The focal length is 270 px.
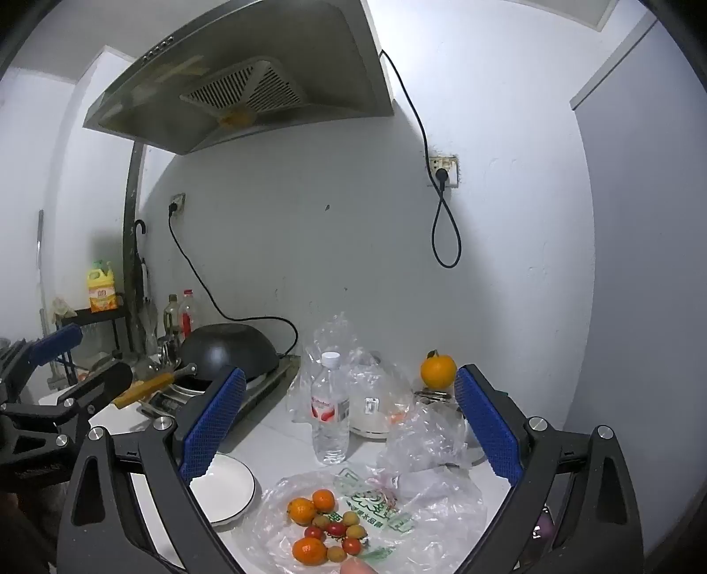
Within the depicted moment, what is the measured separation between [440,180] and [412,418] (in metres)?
0.592

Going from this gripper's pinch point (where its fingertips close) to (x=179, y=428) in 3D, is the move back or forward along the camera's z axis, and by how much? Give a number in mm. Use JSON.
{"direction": "back", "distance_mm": 62}

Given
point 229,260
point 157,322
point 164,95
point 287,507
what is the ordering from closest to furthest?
point 287,507 → point 164,95 → point 229,260 → point 157,322

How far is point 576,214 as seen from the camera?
58.6 cm

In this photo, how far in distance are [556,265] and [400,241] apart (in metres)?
0.478

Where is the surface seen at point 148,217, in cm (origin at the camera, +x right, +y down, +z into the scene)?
(-95.3, -33.8, 99.9)

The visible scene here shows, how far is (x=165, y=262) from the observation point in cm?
98.0

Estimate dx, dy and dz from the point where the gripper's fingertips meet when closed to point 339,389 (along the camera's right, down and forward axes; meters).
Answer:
(-0.019, 0.137, 0.317)

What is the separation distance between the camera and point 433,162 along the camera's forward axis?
0.688m

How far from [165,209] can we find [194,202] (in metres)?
0.204

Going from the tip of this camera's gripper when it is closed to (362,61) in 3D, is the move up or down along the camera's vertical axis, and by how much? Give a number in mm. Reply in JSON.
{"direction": "up", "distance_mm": 533}

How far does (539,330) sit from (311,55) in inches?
37.00

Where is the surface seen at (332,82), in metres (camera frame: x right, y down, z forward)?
(-0.044, -0.542, 0.566)

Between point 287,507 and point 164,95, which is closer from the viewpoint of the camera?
point 287,507

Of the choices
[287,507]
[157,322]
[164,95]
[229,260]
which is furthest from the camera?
[157,322]

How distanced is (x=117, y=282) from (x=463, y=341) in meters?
1.451

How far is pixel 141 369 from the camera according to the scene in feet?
2.226

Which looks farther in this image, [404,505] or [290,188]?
[290,188]

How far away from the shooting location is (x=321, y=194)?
785 mm

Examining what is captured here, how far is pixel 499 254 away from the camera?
67.2 centimetres

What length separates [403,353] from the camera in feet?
2.510

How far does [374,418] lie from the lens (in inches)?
21.00

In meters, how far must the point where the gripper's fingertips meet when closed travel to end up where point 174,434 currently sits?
0.087

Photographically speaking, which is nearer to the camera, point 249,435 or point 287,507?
point 287,507

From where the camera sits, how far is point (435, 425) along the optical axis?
0.381 m

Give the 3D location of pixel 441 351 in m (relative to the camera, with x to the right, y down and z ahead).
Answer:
(0.262, 0.180, 0.736)

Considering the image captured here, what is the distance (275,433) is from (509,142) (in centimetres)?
100.4
